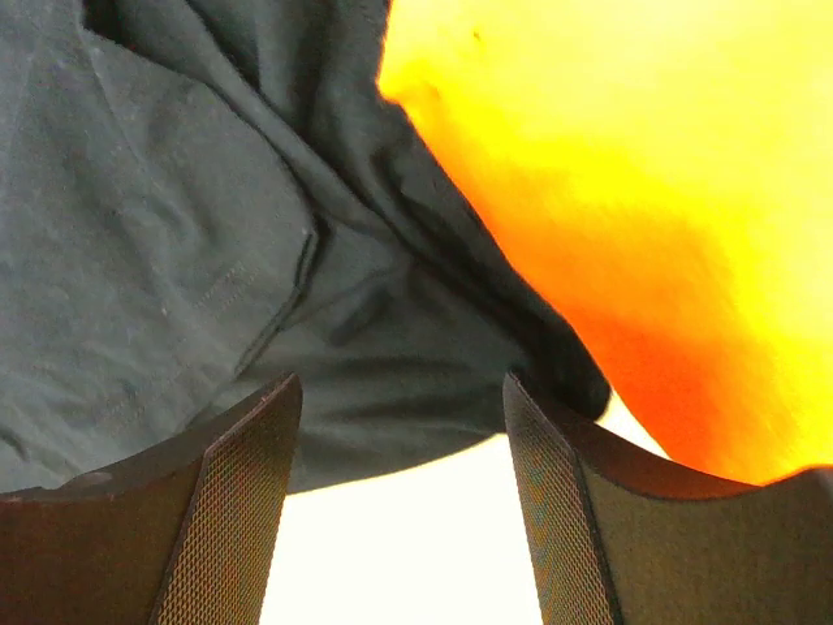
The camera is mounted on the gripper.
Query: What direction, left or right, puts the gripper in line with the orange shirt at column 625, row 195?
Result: Right.
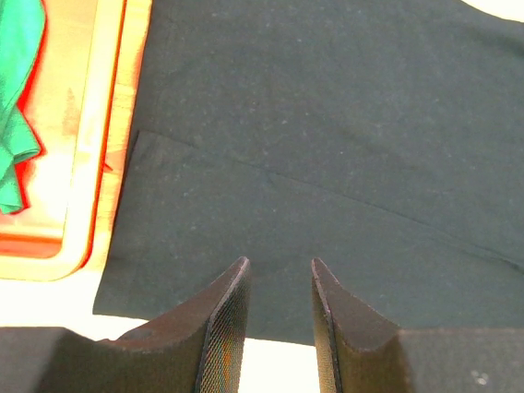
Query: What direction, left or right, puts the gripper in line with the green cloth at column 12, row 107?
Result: Left.
